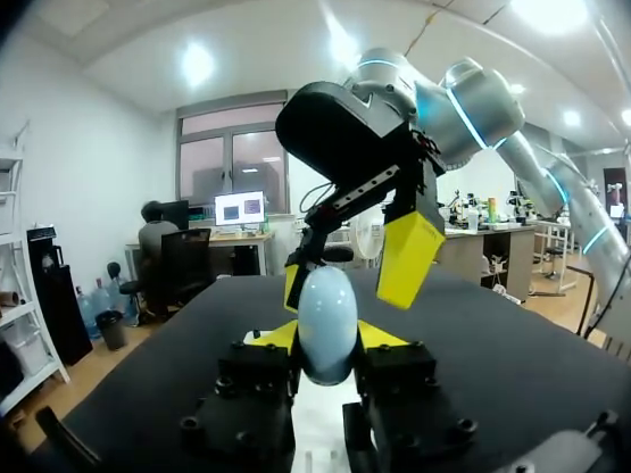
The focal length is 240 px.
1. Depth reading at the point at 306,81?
roughly 237cm
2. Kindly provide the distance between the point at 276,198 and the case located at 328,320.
roughly 286cm
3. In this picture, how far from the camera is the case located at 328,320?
roughly 9cm
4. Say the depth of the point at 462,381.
roughly 19cm
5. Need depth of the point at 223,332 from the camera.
roughly 36cm
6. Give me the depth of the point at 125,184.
roughly 199cm
